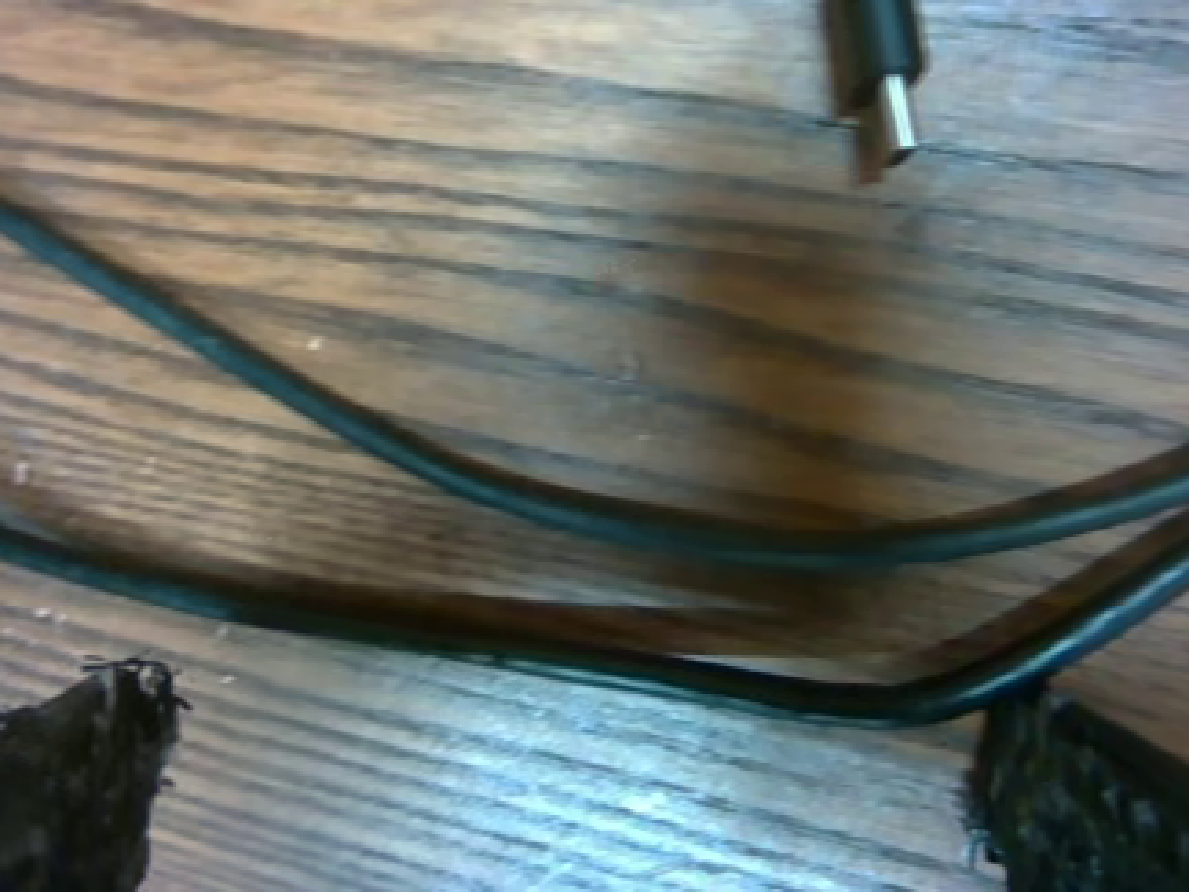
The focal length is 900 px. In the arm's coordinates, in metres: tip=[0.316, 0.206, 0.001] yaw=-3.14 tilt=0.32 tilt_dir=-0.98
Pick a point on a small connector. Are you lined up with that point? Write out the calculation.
Small connector: pixel (873, 1)
Spot straight below the gripper: (604, 669)
Gap right in the picture ≈ 0.026 m
Gap up in the picture ≈ 0.074 m
Picture right, in the arm's axes = (cos(yaw), sin(yaw)) = (cos(-3.14), sin(-3.14)) = (-1.000, -0.002)
Picture up, in the arm's axes = (-sin(yaw), cos(yaw)) = (0.002, -1.000)
Move = gap right * picture right + gap up * picture up = 0.026 * (-1.000, -0.002) + 0.074 * (0.002, -1.000) = (-0.026, -0.074) m
New position = tip + move = (0.316, 0.206) + (-0.026, -0.074) = (0.290, 0.132) m
Length of the move = sqrt((-0.026)^2 + (-0.074)^2) = 0.078 m
Lined up (within 0.02 m)? 0.078 >= 0.02, so no
